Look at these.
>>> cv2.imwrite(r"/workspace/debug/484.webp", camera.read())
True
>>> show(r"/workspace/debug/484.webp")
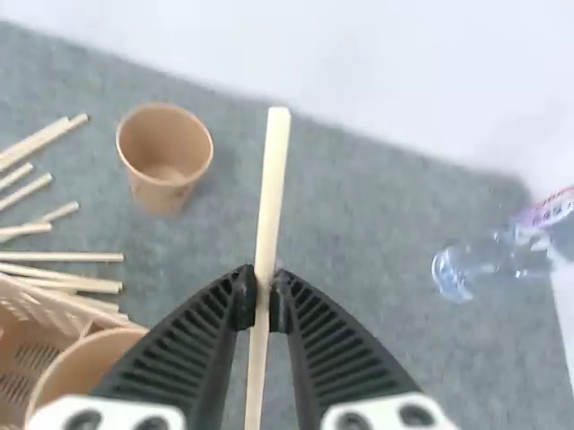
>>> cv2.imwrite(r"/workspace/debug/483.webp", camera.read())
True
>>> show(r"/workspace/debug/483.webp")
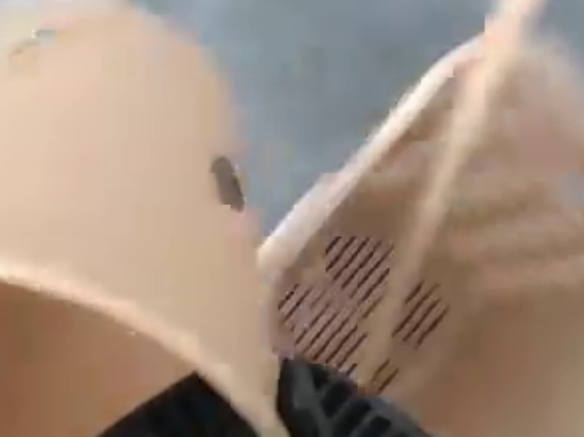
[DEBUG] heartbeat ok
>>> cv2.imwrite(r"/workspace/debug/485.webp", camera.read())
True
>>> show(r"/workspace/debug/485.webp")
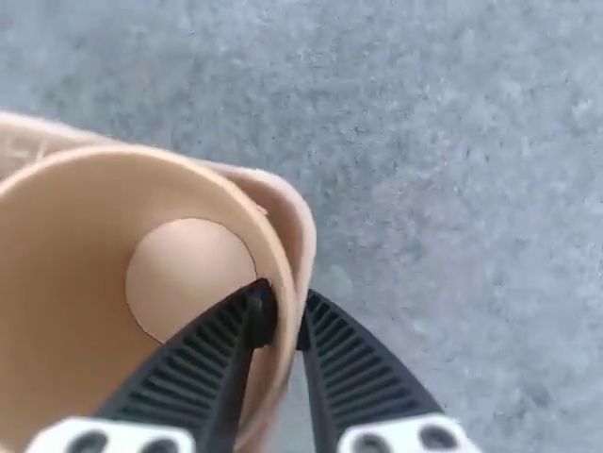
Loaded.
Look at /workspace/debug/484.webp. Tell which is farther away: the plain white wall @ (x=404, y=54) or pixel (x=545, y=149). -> pixel (x=545, y=149)
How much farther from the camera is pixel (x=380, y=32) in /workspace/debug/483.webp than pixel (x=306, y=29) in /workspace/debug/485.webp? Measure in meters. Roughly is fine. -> 0.06 m
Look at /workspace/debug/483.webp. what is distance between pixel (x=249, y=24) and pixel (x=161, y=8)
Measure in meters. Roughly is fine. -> 0.03 m
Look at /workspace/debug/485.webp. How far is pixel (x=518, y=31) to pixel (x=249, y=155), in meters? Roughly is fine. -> 0.22 m
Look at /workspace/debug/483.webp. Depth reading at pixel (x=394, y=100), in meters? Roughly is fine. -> 0.34 m
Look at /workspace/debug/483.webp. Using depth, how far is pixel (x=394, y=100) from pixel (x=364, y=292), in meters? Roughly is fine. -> 0.07 m
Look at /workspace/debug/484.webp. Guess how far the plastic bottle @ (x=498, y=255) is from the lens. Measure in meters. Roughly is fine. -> 0.40 m
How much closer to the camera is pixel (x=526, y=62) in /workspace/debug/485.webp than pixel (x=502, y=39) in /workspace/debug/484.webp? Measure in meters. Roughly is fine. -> 0.10 m
